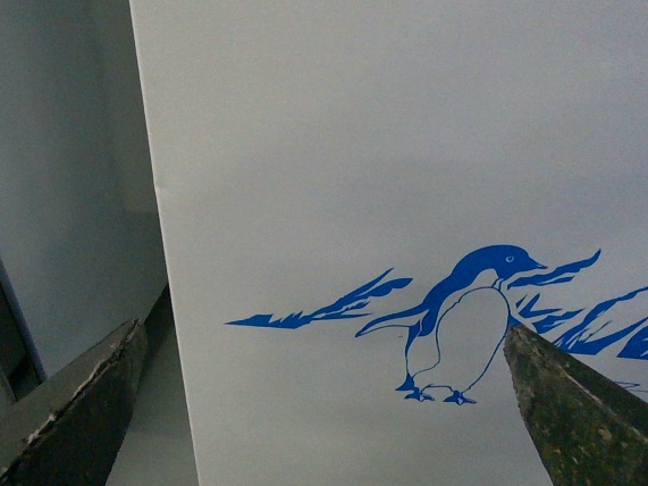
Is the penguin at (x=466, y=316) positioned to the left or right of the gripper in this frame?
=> Relative to my fingers, the penguin at (x=466, y=316) is on my right.
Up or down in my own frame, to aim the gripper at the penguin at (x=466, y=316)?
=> In the gripper's frame, the vertical direction toward the penguin at (x=466, y=316) is down.
